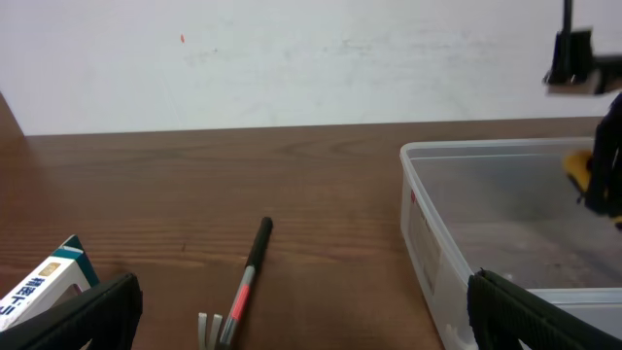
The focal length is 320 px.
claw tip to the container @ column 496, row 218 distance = 34.4 cm
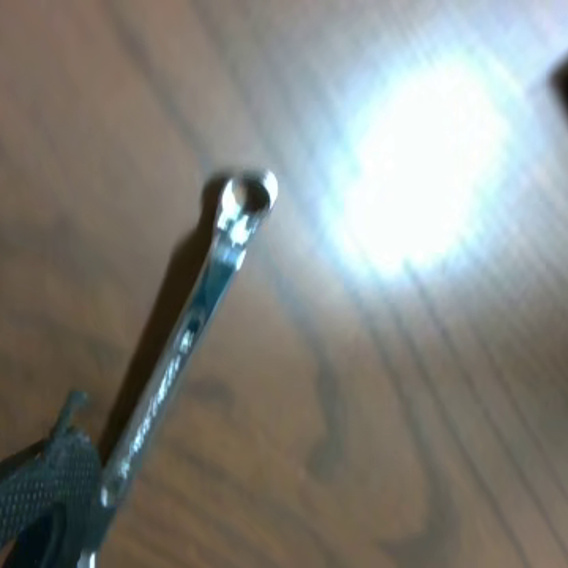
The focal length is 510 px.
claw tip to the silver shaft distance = 10.9 cm
